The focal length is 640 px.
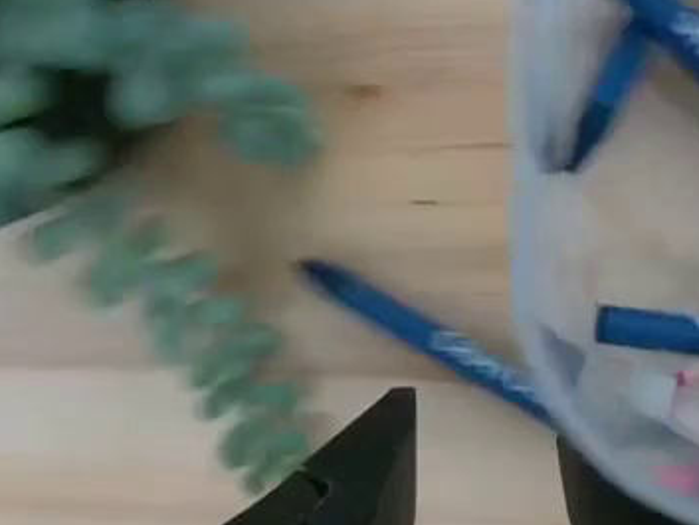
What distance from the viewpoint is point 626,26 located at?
0.133 metres

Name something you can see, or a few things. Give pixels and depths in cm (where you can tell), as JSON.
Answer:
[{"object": "clear bin", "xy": [600, 371]}, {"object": "blue pen", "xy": [408, 335], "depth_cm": 14.7}]

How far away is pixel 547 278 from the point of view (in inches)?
5.57

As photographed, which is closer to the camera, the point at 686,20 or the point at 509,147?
the point at 686,20

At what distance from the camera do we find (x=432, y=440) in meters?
0.148

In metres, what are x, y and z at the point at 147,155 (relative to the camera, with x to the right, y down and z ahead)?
(-0.049, -0.026, 0.169)

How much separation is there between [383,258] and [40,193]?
7.1cm

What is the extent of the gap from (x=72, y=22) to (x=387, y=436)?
3.30 inches

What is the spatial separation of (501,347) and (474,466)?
0.094 feet

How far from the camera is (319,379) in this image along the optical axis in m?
0.156

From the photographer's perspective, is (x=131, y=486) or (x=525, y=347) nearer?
(x=525, y=347)

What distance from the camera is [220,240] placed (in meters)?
0.164

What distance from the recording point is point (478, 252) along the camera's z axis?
146 millimetres

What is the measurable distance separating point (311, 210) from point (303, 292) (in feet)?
0.064

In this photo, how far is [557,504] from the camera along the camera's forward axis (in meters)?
0.139

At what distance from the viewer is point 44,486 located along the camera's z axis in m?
0.177

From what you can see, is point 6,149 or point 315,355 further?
point 315,355

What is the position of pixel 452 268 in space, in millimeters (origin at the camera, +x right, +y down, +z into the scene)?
(24, 1, 148)
